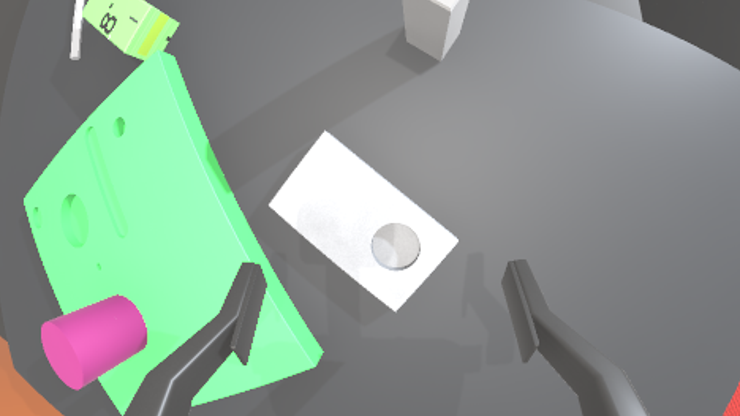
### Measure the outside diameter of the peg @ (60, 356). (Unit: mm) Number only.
36

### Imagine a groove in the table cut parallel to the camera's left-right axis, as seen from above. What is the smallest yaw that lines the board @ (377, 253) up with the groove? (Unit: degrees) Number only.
39

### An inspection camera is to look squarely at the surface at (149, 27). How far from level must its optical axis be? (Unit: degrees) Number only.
1

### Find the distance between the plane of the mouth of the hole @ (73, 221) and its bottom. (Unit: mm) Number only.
9

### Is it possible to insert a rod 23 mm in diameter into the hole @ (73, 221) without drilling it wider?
yep

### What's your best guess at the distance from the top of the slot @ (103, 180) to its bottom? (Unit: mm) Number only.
3

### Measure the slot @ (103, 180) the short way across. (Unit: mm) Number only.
12

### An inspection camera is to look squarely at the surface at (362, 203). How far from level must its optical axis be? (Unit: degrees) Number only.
90

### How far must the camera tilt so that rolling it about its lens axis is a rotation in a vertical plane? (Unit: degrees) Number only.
80

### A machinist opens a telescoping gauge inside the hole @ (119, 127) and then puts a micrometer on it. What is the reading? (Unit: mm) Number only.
11

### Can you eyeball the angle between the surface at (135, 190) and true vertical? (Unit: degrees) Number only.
90

